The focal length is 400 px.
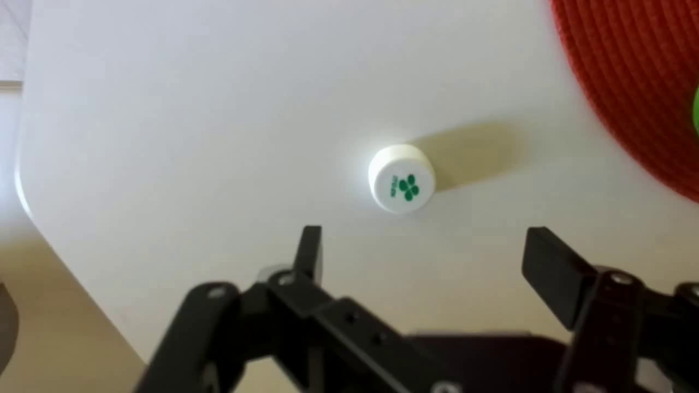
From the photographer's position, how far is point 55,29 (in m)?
0.171

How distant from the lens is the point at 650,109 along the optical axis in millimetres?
170

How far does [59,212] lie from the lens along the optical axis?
0.701ft

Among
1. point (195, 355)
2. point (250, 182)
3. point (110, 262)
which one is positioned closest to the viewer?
point (195, 355)

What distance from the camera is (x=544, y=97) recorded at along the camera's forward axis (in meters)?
0.175

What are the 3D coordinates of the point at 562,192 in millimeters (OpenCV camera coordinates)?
(103, -2, 196)

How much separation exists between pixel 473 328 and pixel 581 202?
95 mm

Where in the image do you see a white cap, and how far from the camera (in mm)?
(404, 182), 185 mm

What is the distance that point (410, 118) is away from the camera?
0.181 metres

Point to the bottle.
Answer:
(697, 112)

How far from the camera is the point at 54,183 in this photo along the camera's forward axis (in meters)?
0.206

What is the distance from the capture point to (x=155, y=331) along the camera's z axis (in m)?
0.250

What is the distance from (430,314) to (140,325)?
0.585ft

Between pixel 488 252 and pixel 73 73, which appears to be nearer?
pixel 73 73

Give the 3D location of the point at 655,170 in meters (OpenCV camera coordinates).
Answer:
(0.138, -0.013, 0.182)

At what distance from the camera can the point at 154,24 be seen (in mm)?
168

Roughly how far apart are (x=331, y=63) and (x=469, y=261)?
4.95 inches

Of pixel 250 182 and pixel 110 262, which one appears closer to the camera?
pixel 250 182

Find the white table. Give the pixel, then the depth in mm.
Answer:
(190, 136), 190 mm

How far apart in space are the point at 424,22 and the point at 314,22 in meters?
0.045
